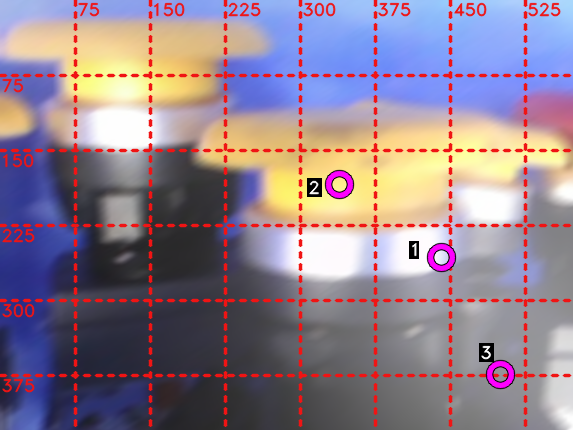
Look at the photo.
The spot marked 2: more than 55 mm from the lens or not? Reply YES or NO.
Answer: YES
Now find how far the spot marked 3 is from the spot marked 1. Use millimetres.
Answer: 25 mm
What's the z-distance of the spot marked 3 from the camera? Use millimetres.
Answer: 110 mm
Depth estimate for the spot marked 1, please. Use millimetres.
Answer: 96 mm
